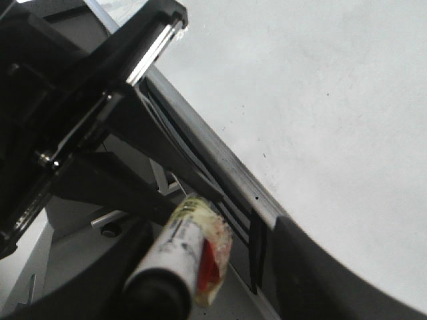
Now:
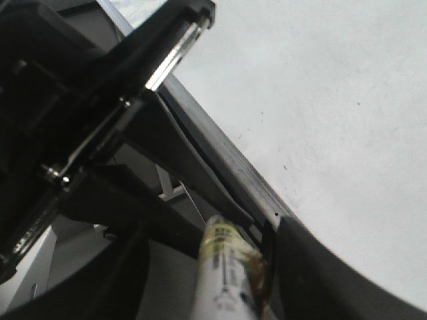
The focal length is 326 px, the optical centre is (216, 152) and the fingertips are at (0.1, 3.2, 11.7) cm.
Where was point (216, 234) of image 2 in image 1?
[184, 206]
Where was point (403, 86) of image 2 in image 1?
[366, 77]
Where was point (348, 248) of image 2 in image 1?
[320, 224]
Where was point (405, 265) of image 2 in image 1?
[368, 237]
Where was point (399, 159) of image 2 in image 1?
[363, 143]
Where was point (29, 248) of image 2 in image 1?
[27, 226]
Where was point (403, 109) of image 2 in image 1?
[366, 97]
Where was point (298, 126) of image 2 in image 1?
[275, 116]
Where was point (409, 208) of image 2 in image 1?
[372, 185]
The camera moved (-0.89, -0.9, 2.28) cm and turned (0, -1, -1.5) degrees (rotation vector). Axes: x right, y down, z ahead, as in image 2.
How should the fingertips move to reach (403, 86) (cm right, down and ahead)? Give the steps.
In image 1: (366, 77)
Lens distortion: small
With the camera's turn undone = (366, 77) rotated by (0, 1, 1.5) degrees = (375, 80)
Parallax in x = 375 - 403 = -28 px
Pixels from centre = 375 - 216 = 159 px
Depth = (focal length × move right - pixels from centre × move ahead) / parallax = (326 × (-0.89) - 159 × 2.28) / (-28) = (-290.14 - 362.52) / (-28) = -652.66 / (-28) = 23.3 cm
Right of the camera ≈ 13.2 cm
Down from the camera ≈ -4.7 cm
Offset = (right, down, depth) - fingertips = (13.2, -4.7, 23.3) - (0.1, 3.2, 11.7) = (13.1, -7.9, 11.6) cm
If I closed now, would that point be between the fingertips? no
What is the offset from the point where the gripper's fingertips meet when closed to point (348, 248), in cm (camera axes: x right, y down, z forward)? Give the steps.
In image 1: (320, 224)
Lens distortion: small
With the camera's turn undone = (320, 224) rotated by (0, 1, 1.5) degrees = (324, 227)
Parallax in x = 324 - 348 = -24 px
Pixels from centre = 324 - 216 = 108 px
Depth = (focal length × move right - pixels from centre × move ahead) / parallax = (326 × (-0.89) - 108 × 2.28) / (-24) = (-290.14 - 246.24) / (-24) = -536.38 / (-24) = 22.3 cm
Right of the camera = (x - centre x) × depth / focal length = (348 - 216) × 22.3 / 326 = 9.0 cm
Down from the camera = (y - centre y) × depth / focal length = (248 - 152) × 22.3 / 326 = 6.6 cm
Offset = (right, down, depth) - fingertips = (9.0, 6.6, 22.3) - (0.1, 3.2, 11.7) = (8.9, 3.4, 10.6) cm
If I closed now, would that point be between the fingertips? no
